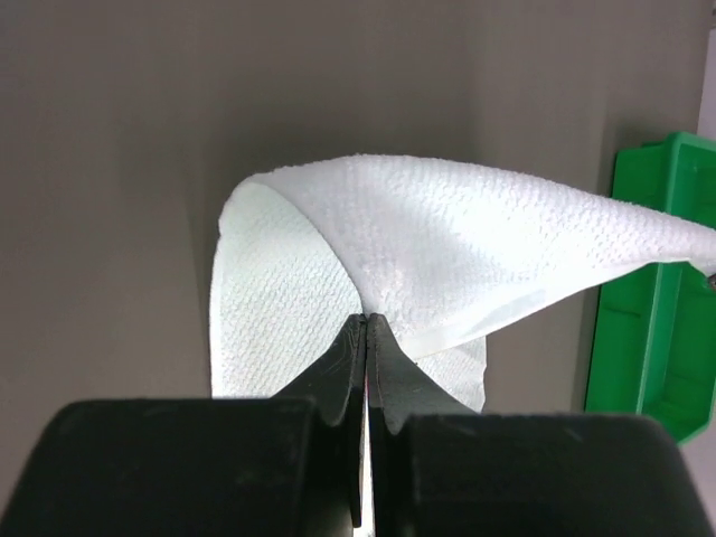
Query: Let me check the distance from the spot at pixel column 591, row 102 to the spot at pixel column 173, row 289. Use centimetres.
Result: 41.7 cm.
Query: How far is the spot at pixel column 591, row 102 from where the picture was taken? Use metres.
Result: 0.426 m.
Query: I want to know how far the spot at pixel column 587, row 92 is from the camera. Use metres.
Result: 0.419 m.
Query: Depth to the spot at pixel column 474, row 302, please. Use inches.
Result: 6.5 in.
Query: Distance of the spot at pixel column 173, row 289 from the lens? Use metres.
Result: 0.230 m.
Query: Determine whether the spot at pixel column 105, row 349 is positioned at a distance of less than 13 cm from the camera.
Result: No.
